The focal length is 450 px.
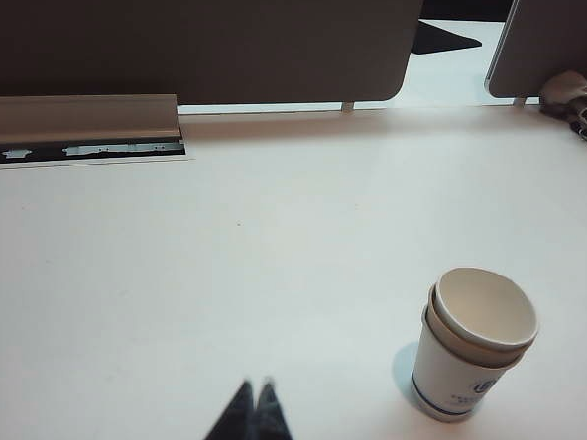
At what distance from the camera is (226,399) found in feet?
1.197

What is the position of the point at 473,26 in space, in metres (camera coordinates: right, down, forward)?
(0.612, -0.659, 1.530)

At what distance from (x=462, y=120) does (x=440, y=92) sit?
14.0cm

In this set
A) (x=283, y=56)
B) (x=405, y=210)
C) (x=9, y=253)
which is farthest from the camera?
(x=283, y=56)

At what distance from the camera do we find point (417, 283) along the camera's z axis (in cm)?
49.2

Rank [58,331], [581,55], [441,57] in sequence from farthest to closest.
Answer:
[441,57], [581,55], [58,331]

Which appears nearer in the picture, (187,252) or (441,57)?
(187,252)

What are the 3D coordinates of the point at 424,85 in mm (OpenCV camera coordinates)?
(296, -303, 1015)

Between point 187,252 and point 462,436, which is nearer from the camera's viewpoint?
point 462,436

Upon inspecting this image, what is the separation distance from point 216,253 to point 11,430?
24.1cm

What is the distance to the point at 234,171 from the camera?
2.119 feet

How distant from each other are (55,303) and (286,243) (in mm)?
242

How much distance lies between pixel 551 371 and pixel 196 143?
550mm

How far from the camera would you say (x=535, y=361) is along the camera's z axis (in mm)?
422

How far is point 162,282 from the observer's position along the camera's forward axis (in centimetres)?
46.1

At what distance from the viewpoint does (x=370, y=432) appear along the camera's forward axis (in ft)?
1.157

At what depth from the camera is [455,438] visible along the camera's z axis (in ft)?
1.164

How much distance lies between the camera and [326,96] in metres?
0.825

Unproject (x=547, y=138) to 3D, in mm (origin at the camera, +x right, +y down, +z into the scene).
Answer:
(478, -154, 844)

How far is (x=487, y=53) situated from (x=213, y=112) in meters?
0.892

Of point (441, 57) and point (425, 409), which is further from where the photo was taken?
point (441, 57)

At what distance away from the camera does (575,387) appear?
15.84 inches

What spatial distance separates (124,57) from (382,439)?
2.052 feet
